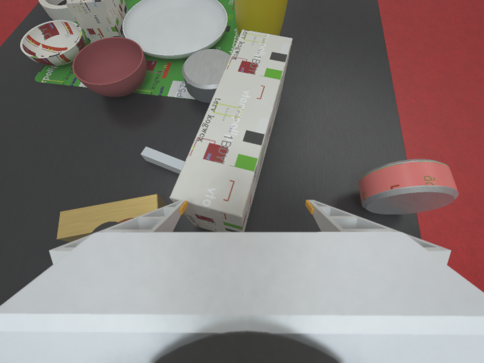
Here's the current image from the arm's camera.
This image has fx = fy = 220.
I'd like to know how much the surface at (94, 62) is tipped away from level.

67 degrees.

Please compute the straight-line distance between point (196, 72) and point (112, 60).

6.1 inches.

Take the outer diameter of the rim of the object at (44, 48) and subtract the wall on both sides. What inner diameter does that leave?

3.5 inches.

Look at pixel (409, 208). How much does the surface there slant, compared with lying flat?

90 degrees.

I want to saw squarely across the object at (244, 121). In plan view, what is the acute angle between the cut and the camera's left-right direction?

16 degrees.

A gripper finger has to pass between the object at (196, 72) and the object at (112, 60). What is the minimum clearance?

2.2 inches.

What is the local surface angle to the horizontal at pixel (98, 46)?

86 degrees.

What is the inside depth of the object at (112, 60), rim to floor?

1.6 inches.

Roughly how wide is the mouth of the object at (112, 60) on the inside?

3.8 inches.

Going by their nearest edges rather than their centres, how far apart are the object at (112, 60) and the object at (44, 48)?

1.5 inches.

